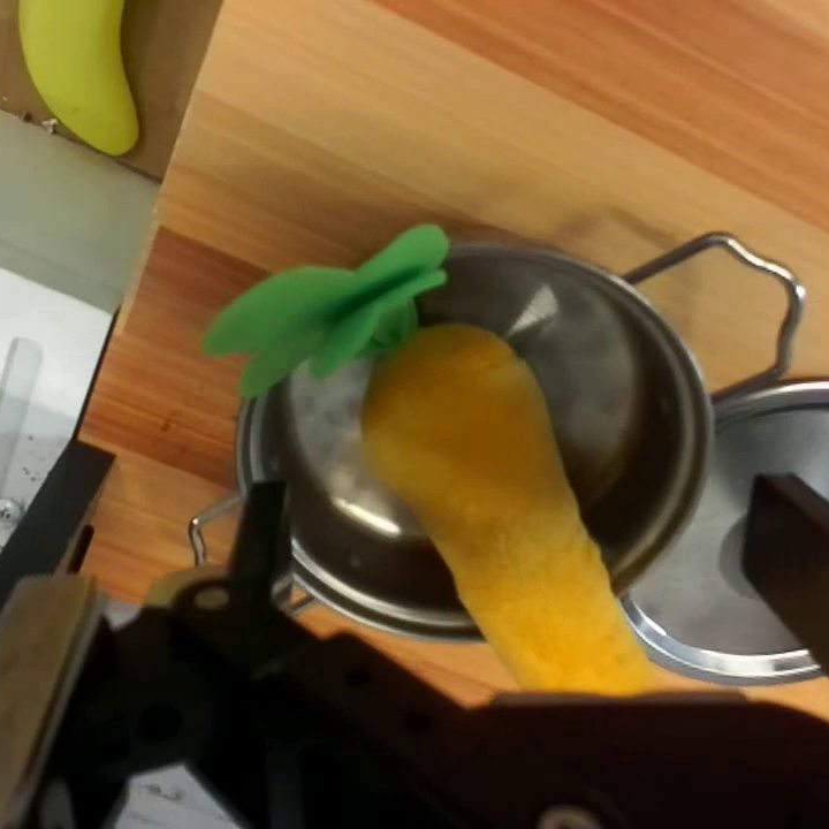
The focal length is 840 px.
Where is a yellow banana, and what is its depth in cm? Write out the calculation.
Pixel: (84, 105)
Opposite edges: (33, 82), (123, 71)
Apparent size = √((123 - 33)² + (82 - 71)²) = 91 px
Real size ≈ 2.8 cm
Depth = focal length × real size / apparent size = 840 × 2.8 / 91 = 25.8 cm
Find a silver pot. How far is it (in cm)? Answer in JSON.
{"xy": [616, 370], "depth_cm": 20.3}
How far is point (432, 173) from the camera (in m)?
0.191
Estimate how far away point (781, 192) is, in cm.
19.3
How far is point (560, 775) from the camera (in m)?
0.074
